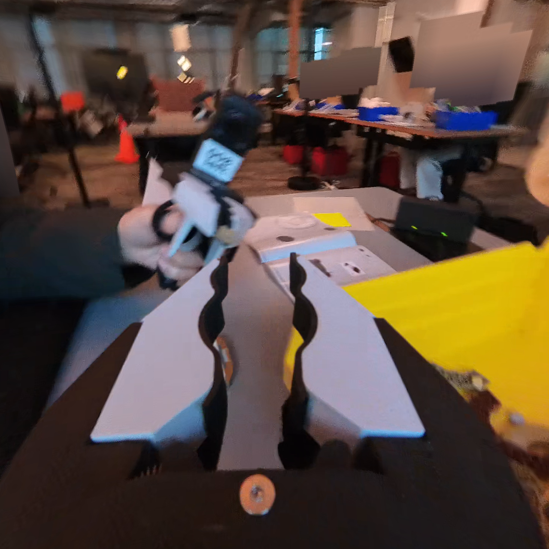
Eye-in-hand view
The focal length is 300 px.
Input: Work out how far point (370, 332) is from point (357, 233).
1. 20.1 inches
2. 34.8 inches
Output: 1
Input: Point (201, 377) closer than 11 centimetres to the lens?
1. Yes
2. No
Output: 1
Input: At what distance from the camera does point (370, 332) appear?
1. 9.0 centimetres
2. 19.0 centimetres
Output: 1
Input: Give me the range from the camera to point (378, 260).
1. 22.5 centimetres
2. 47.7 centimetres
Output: 2
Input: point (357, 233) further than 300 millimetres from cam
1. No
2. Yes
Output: 2
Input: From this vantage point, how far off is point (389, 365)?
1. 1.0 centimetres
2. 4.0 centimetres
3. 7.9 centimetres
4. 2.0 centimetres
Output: 3
